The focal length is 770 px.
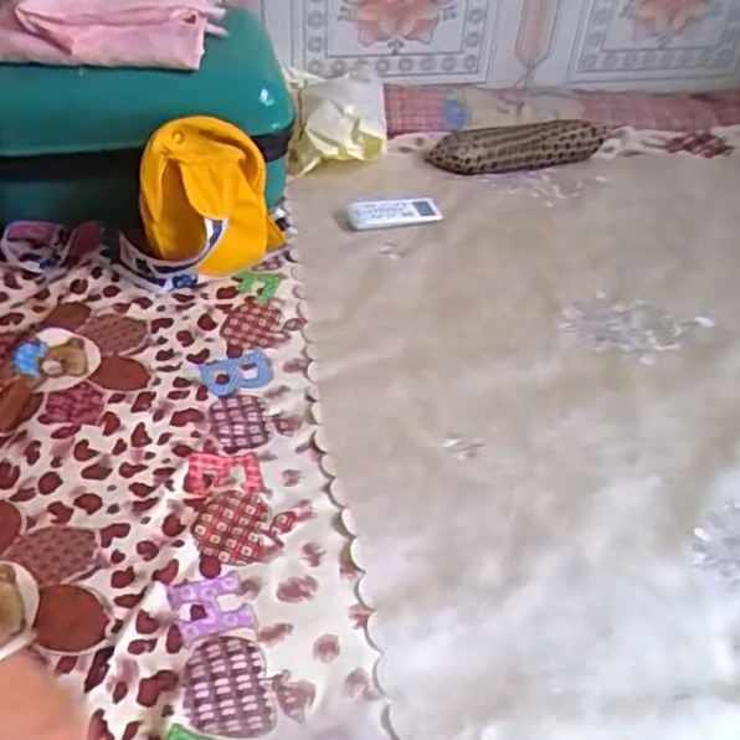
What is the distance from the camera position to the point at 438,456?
2.551 feet

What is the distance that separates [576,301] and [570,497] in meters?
0.332

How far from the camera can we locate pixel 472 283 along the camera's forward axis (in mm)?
994

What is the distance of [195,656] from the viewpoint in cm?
59.6

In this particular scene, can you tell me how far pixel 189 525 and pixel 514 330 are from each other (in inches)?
18.13

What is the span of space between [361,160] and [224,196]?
298 millimetres

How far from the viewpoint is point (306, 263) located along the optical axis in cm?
99.1

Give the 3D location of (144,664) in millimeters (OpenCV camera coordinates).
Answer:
(-173, 226, 592)

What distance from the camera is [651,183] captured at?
1.216 m

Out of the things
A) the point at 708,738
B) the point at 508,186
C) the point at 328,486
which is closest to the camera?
the point at 708,738

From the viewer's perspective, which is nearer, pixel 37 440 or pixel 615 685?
pixel 615 685

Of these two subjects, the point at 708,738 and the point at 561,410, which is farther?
the point at 561,410

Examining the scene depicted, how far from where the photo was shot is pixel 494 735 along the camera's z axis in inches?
22.24

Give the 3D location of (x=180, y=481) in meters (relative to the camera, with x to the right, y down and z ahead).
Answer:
(-0.177, 0.104, 0.725)

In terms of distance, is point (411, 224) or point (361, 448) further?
point (411, 224)

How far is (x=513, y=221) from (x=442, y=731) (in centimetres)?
72.6

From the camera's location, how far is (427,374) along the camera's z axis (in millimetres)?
865

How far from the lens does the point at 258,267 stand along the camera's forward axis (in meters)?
0.972

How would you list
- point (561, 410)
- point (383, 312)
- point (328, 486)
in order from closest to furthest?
point (328, 486), point (561, 410), point (383, 312)

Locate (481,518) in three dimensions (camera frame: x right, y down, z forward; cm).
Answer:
(10.3, 13.8, 71.8)

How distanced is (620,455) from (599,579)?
16.8cm

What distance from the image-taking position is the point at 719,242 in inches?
42.83

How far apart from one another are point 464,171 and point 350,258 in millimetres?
296
